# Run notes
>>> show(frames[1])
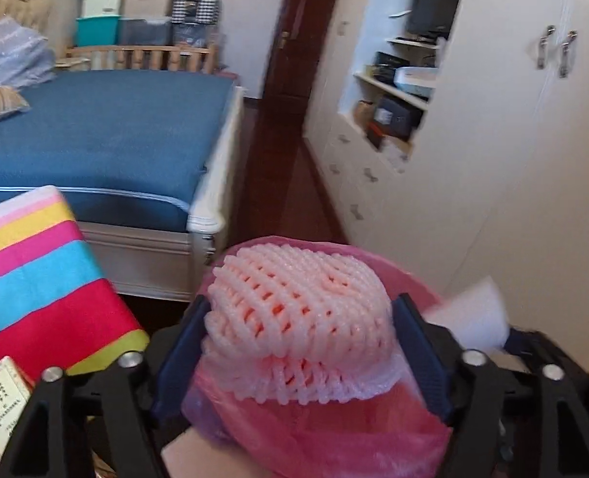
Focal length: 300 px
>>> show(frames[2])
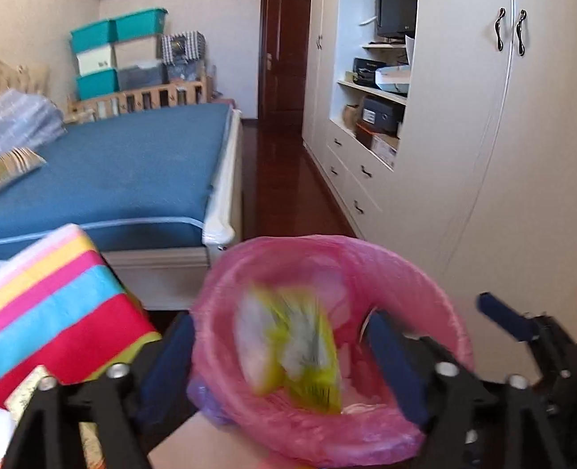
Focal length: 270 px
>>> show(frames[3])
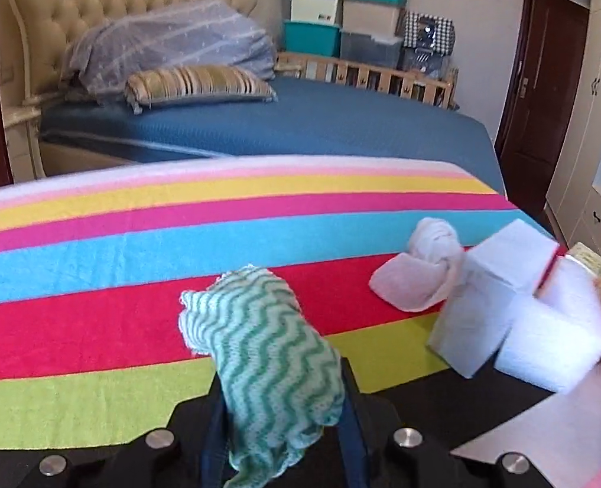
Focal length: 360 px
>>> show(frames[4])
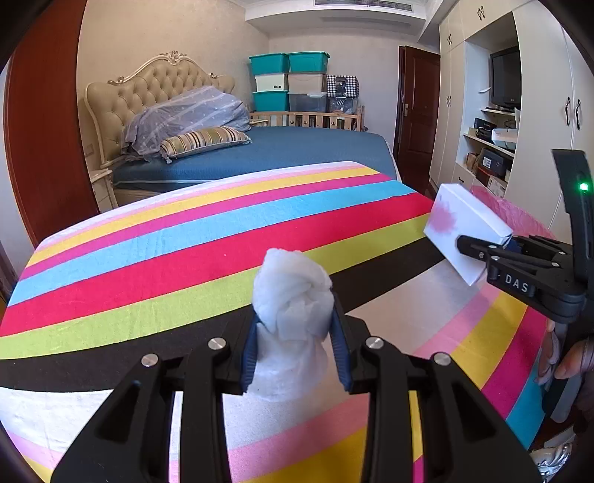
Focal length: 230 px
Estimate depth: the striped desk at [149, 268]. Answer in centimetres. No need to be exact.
Around 22 centimeters.
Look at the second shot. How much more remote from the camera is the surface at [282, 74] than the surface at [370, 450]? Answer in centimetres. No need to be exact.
Around 306 centimeters.
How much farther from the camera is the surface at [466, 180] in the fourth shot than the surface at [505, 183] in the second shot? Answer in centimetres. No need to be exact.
94 centimeters.
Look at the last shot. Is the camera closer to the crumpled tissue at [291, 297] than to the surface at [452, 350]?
Yes.
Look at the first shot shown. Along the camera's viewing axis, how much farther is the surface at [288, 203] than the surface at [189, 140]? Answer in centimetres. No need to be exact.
Around 105 centimeters.
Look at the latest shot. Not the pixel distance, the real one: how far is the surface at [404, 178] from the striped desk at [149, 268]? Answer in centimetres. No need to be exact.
Around 321 centimeters.
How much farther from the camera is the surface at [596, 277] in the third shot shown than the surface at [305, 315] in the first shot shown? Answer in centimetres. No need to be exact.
9 centimeters.
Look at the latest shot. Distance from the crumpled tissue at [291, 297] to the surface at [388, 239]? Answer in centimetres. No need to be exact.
Around 20 centimeters.
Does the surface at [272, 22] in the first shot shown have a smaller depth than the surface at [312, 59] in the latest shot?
No.
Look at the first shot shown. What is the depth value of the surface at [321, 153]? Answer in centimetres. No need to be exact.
Around 213 centimeters.
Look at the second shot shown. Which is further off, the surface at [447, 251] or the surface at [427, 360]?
The surface at [447, 251].
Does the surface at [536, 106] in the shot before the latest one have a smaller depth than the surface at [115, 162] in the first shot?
No.
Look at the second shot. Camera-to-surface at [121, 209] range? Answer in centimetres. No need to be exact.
Around 65 centimeters.
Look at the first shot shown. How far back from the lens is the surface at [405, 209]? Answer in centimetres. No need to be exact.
Around 100 centimeters.
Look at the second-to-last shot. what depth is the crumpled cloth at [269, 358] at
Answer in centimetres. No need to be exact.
Around 10 centimeters.
